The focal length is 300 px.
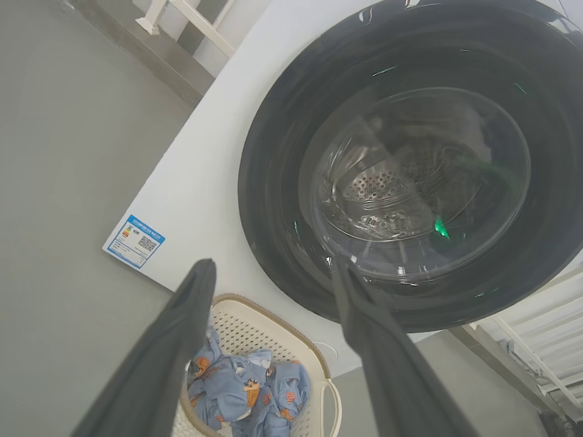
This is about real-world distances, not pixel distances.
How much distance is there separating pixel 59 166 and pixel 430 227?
2.353ft

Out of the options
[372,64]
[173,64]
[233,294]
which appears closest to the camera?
[372,64]

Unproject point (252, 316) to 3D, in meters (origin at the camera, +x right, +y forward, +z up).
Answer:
(-0.072, 0.553, -0.187)

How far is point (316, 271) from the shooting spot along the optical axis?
1.561 feet

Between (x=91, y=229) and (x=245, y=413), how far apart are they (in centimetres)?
43.3

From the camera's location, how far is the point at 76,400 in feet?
1.243

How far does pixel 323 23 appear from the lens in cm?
32.5

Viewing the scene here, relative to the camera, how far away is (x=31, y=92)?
2.134 ft

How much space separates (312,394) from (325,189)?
0.397 m

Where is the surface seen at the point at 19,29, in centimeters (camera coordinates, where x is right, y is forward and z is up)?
(-71.5, 74.7, 50.2)

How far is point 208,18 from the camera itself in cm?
107.9

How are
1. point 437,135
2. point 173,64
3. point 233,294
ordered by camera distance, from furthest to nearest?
point 173,64, point 233,294, point 437,135

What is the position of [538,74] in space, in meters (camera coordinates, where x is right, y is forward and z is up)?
(0.255, 0.310, 0.149)

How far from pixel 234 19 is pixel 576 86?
1077 millimetres

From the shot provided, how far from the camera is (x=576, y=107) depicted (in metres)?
0.316

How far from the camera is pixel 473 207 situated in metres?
0.454

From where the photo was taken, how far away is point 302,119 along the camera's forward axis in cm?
36.1

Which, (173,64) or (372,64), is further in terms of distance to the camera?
(173,64)

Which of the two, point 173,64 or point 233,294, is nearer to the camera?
point 233,294

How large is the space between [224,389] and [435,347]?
4.193 feet

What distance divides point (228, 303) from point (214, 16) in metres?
1.042

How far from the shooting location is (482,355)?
1.674 meters

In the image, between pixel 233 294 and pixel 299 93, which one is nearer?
pixel 299 93
